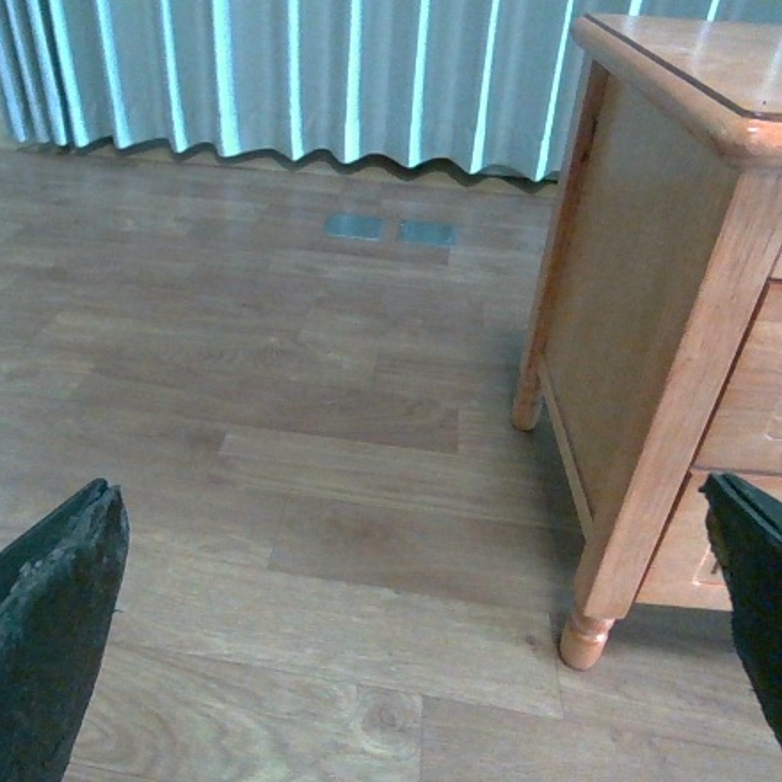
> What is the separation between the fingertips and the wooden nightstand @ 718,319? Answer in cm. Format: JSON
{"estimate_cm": 41.5}
